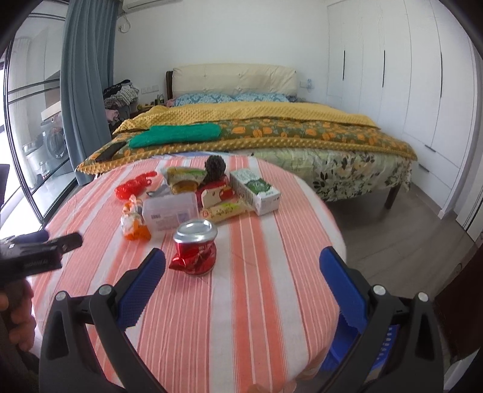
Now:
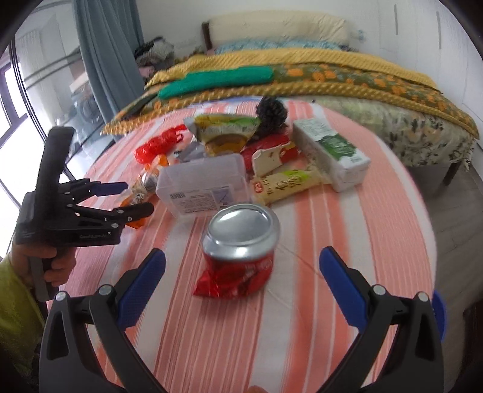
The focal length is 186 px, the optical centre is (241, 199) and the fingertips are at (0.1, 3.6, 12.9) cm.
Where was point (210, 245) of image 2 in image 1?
[178, 237]
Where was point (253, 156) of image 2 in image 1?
[202, 194]
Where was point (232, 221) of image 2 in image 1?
[190, 227]
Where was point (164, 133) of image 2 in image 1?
[138, 177]
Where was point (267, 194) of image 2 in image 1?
[211, 217]
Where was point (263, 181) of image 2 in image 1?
[208, 210]
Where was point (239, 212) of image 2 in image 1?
[194, 223]
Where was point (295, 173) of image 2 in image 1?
[229, 204]
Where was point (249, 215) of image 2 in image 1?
[200, 224]
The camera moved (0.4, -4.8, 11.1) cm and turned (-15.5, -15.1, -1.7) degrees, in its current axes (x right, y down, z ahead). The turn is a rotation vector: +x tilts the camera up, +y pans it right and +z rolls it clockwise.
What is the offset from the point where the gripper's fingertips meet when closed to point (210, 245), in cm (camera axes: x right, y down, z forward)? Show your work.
Match in image 1: (178, 237)
Lens distortion: small
With the camera's turn undone = (178, 237) rotated by (15.5, 15.1, 1.7) degrees = (230, 184)
Parallax in y = 184 − 245 = -61 px
Pixels from centre = 184 − 199 = -15 px
Depth = (focal length × move down − pixels from centre × move ahead) ÷ parallax = (186 × (-4.8) − (-15) × 11.1) ÷ (-61) = (-892.8 − (-166.5)) ÷ (-61) = -726.3 ÷ (-61) = 11.9 cm
Right of the camera = (x − centre x) × depth ÷ focal length = (210 − 241) × 11.9 ÷ 186 = -2.0 cm
Down from the camera = (y − centre y) × depth ÷ focal length = (245 − 199) × 11.9 ÷ 186 = 2.9 cm
Offset = (right, down, depth) − fingertips = (-2.0, 2.9, 11.9) − (0.1, 3.6, 12.9) = (-2.1, -0.7, -1.0) cm
Between the fingers? maybe
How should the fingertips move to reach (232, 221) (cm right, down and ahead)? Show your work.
Match in image 1: (190, 227)
Lens distortion: small
With the camera's turn undone = (190, 227) rotated by (15.5, 15.1, 1.7) degrees = (241, 175)
Parallax in y = 175 − 221 = -46 px
Pixels from centre = 175 − 199 = -24 px
Depth = (focal length × move down − pixels from centre × move ahead) ÷ parallax = (186 × (-4.8) − (-24) × 11.1) ÷ (-46) = (-892.8 − (-266.4)) ÷ (-46) = -626.4 ÷ (-46) = 13.6 cm
Right of the camera = (x − centre x) × depth ÷ focal length = (232 − 241) × 13.6 ÷ 186 = -0.7 cm
Down from the camera = (y − centre y) × depth ÷ focal length = (221 − 199) × 13.6 ÷ 186 = 1.6 cm
Offset = (right, down, depth) − fingertips = (-0.7, 1.6, 13.6) − (0.1, 3.6, 12.9) = (-0.8, -2.0, 0.7) cm
Between the fingers? maybe
